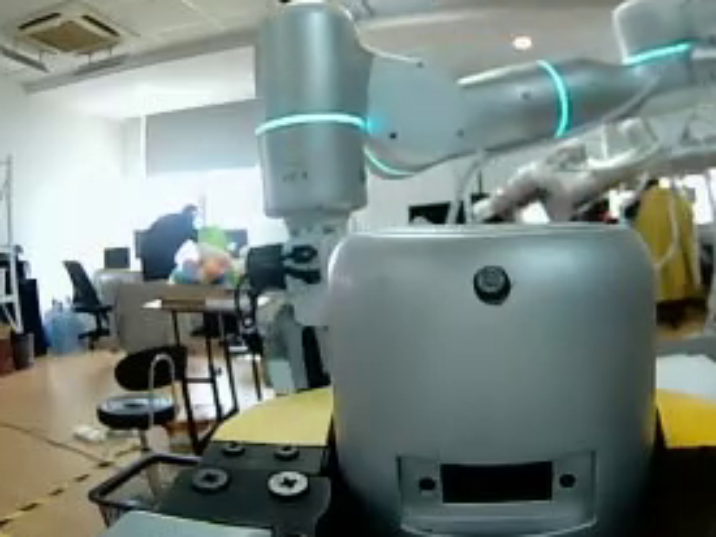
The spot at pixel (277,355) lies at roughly 0.47 metres from the camera.
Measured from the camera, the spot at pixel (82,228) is 5.41 metres away.
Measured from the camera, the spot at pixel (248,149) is 5.38 metres away.
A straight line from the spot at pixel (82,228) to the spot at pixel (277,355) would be 5.75 metres long.
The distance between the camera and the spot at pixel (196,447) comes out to 2.42 metres.
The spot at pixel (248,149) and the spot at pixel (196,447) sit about 3.57 metres from each other.
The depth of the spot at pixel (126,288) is 4.45 metres.
